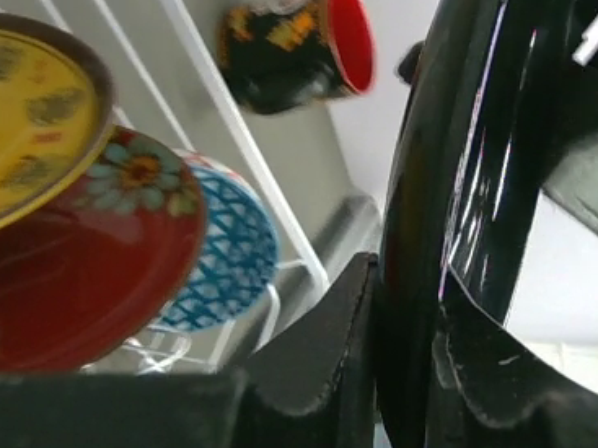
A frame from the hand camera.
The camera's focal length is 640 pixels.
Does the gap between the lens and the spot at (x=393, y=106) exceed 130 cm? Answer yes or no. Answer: no
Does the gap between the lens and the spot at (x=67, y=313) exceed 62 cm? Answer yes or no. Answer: no
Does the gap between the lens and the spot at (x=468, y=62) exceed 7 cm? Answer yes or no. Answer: yes
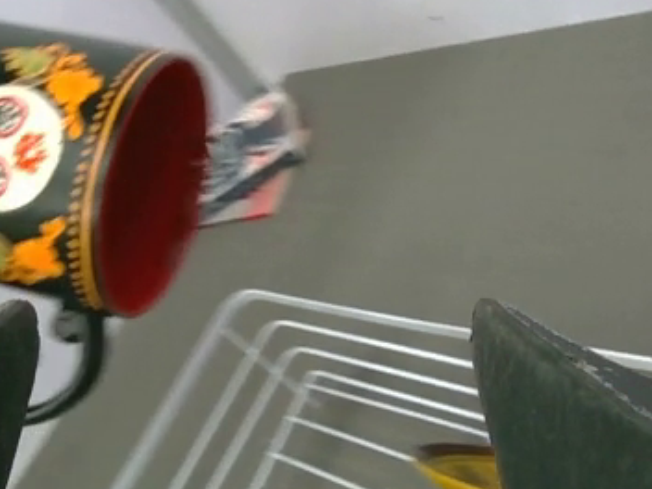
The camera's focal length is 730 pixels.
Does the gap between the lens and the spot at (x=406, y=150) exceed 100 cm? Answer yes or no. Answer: no
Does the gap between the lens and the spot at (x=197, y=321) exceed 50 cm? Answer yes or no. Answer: yes
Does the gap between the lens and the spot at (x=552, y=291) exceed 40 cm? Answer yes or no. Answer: yes
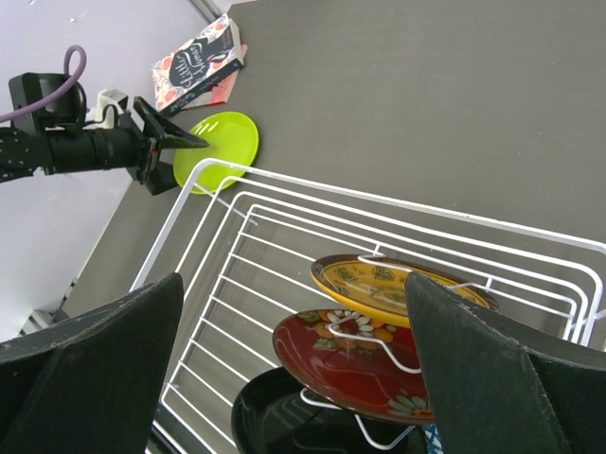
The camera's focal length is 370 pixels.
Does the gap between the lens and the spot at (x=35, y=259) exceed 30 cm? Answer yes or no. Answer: yes
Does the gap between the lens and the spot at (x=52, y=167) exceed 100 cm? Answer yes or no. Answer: no
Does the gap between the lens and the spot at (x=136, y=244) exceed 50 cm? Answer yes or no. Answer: yes
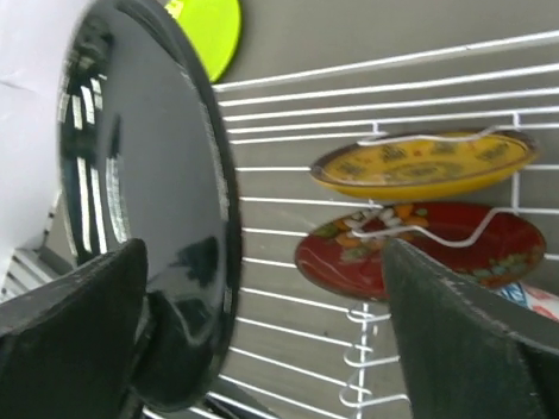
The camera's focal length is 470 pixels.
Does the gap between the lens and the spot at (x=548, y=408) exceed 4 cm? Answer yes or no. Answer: yes
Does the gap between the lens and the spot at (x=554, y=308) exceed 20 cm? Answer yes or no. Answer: yes
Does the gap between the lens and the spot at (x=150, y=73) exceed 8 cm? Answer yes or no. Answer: yes
